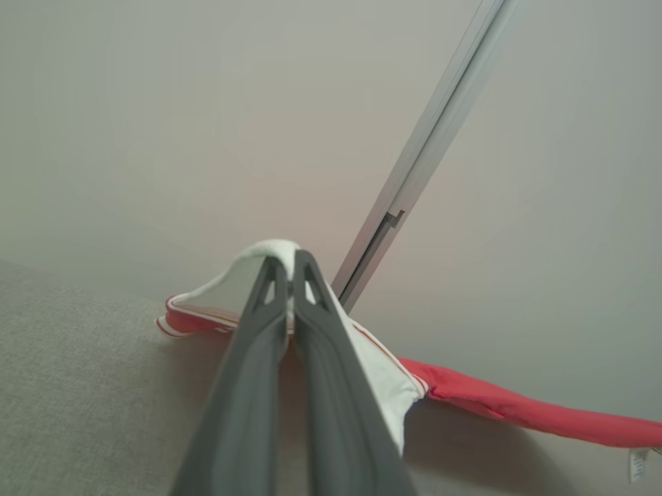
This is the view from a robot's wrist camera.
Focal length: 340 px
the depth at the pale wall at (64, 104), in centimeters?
The pale wall at (64, 104) has a depth from the camera of 46.3 centimeters.

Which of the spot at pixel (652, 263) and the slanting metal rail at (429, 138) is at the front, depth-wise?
When the spot at pixel (652, 263) and the slanting metal rail at (429, 138) are compared by distance to the camera, the closer is the slanting metal rail at (429, 138).

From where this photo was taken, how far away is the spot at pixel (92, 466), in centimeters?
In this image, the depth of the spot at pixel (92, 466) is roughly 17.1 centimeters.

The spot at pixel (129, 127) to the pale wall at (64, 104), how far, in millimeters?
The estimated distance from the pale wall at (64, 104) to the spot at pixel (129, 127) is 100 millimeters.

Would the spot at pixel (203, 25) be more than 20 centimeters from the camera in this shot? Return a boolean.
True

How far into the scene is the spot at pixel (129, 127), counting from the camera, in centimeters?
In camera coordinates, the spot at pixel (129, 127) has a depth of 49.3 centimeters.

